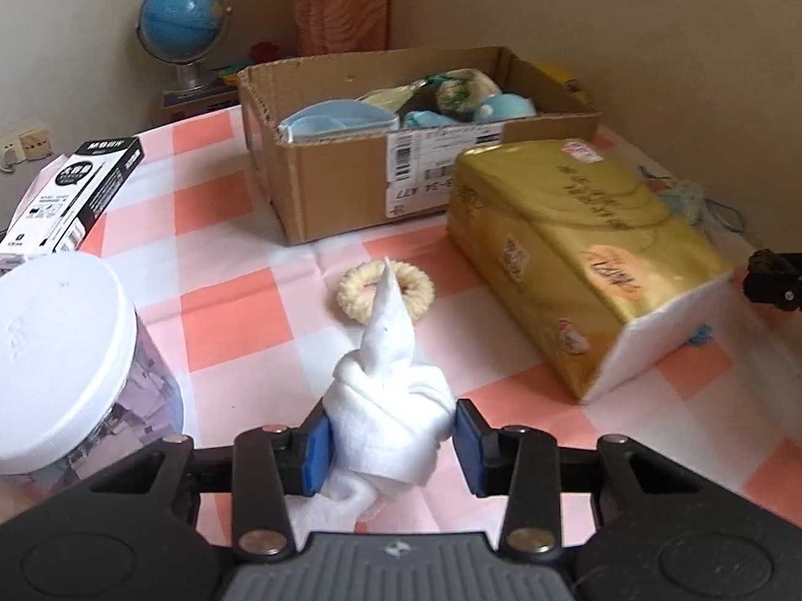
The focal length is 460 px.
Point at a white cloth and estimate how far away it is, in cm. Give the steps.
Position in the image: (390, 409)
Edge pixels: (324, 395), (437, 448)
Apparent span = sqrt((437 - 324)**2 + (448 - 395)**2) = 125 px
Actual span ~ 3.7 cm
Depth = focal length * actual span / apparent span = 460 * 3.7 / 125 = 13.6 cm
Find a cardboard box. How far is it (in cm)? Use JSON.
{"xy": [329, 186], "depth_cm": 23.9}
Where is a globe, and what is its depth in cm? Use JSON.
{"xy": [183, 18], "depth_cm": 74.7}
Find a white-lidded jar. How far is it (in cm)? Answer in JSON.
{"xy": [54, 382], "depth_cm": 11.9}
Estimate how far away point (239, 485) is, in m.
0.076
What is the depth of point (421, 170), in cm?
25.6
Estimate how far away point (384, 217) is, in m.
0.273
